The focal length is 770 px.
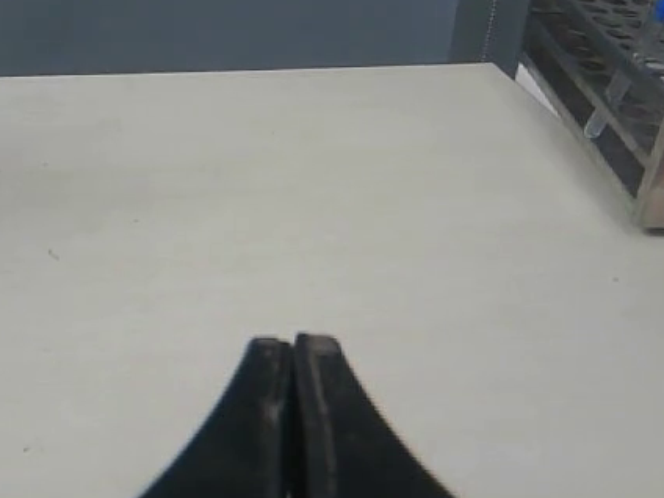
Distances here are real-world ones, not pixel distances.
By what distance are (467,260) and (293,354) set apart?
373 mm

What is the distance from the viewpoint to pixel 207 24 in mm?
954

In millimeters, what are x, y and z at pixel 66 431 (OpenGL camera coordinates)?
(-115, -78, -338)

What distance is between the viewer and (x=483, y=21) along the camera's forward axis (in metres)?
1.007

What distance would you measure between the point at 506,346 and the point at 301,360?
0.321 metres

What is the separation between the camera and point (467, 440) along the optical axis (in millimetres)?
356

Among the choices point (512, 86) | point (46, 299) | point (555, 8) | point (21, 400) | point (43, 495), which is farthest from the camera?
point (512, 86)

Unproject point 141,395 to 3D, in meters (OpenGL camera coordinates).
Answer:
(-0.088, -0.067, -0.359)

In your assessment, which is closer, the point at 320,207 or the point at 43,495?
the point at 43,495

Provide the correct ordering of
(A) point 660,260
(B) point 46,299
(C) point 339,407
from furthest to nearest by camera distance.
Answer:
(A) point 660,260
(B) point 46,299
(C) point 339,407

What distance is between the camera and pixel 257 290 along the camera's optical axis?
1.408 ft

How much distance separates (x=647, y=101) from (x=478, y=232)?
0.136m

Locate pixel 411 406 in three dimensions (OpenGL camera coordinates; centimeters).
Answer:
(3.7, -7.3, -37.0)

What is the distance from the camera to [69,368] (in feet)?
1.207

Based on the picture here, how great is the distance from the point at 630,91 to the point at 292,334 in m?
0.291

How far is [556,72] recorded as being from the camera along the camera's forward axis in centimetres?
64.2

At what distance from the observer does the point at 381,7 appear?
38.99 inches

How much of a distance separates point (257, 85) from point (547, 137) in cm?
24.6

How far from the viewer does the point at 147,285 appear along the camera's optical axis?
16.70 inches

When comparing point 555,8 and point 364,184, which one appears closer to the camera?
point 364,184

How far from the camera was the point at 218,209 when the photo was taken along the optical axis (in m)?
0.494

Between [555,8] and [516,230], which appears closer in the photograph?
[516,230]

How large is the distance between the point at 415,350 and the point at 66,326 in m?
0.178
